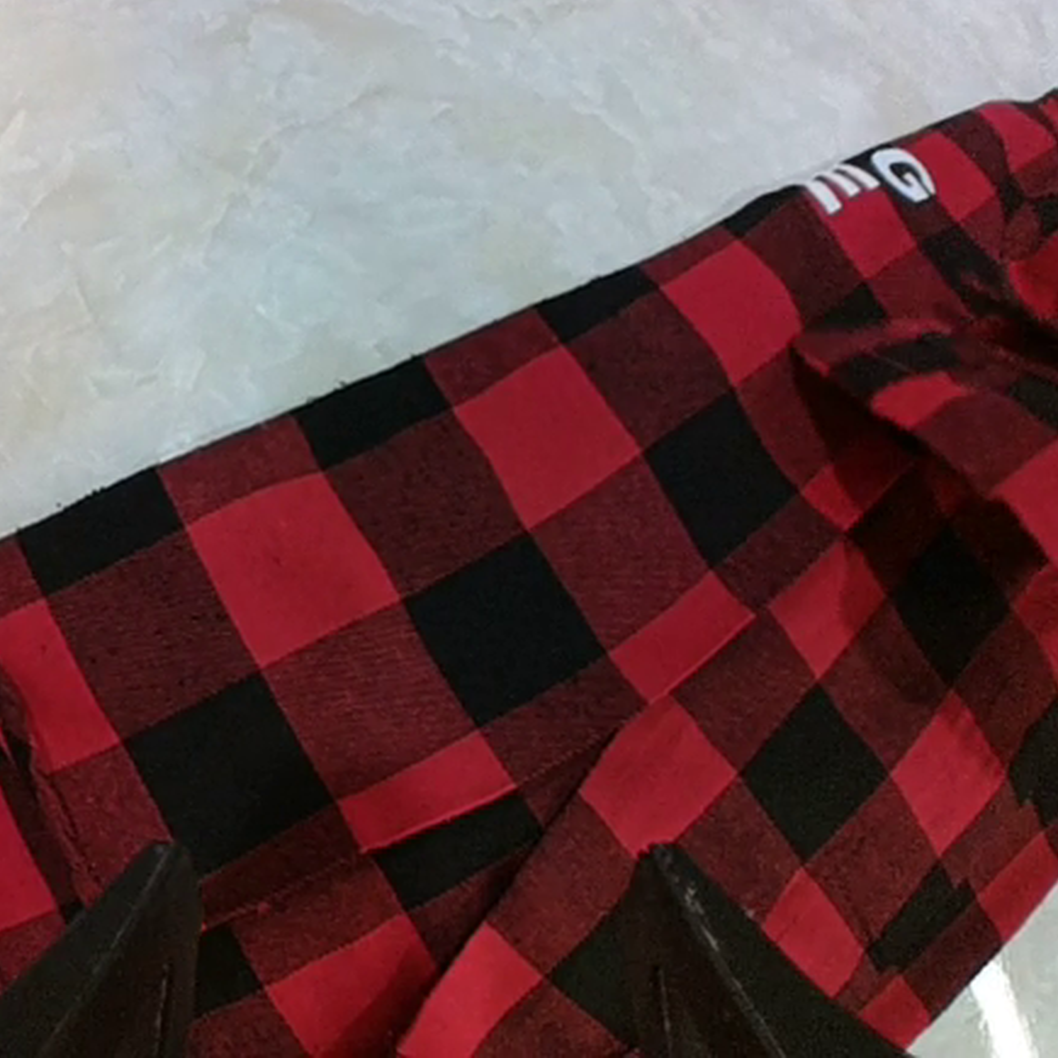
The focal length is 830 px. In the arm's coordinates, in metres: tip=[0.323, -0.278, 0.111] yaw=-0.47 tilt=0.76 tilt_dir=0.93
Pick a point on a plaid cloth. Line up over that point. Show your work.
Plaid cloth: pixel (769, 553)
Spot straight below the gripper: (346, 808)
Error right in the image ≈ 0.119 m
Error up in the image ≈ 0.065 m
Image right, in the arm's axes = (cos(yaw), sin(yaw)) = (cos(-0.47), sin(-0.47)) = (0.892, -0.453)
Image up, in the arm's axes = (-sin(yaw), cos(yaw)) = (0.453, 0.892)
Move = error right × image right + error up × image up = 0.119 × (0.892, -0.453) + 0.065 × (0.453, 0.892) = (0.136, 0.004) m
Goal = tip + move = (0.323, -0.278) + (0.136, 0.004) = (0.459, -0.274) m
Distance to move = √(0.136² + 0.004²) = 0.136 m
Lined up before moving (within 0.02 m)? 0.136 ≥ 0.02, so no
